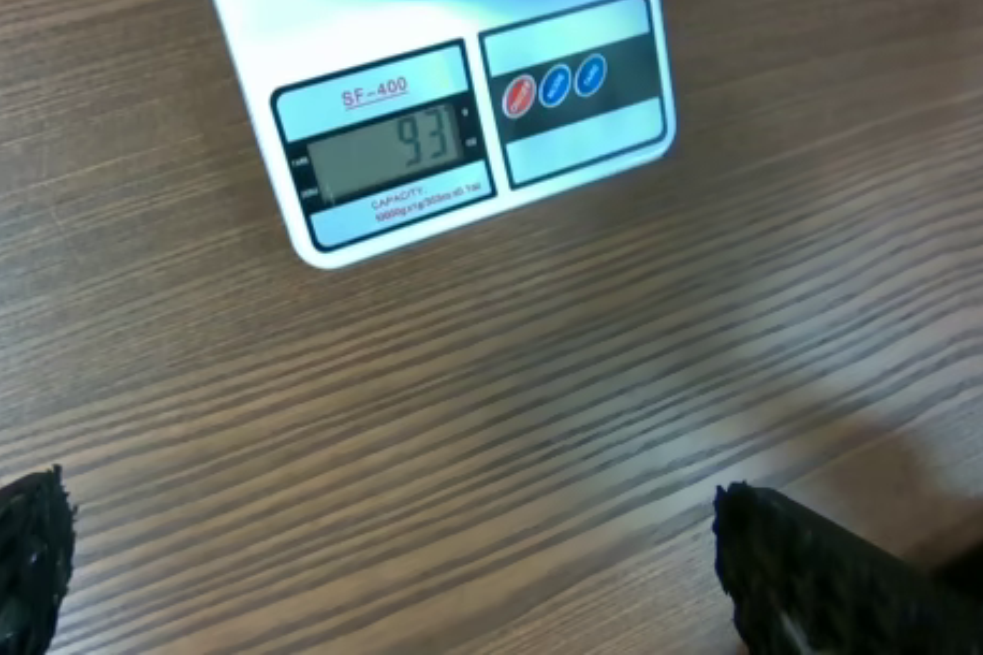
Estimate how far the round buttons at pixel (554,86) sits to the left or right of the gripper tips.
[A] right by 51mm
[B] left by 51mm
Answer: A
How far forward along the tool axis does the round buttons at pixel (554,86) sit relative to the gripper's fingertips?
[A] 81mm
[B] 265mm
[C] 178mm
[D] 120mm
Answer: C
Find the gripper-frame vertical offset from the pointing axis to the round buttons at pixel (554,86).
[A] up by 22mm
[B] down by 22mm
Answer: A
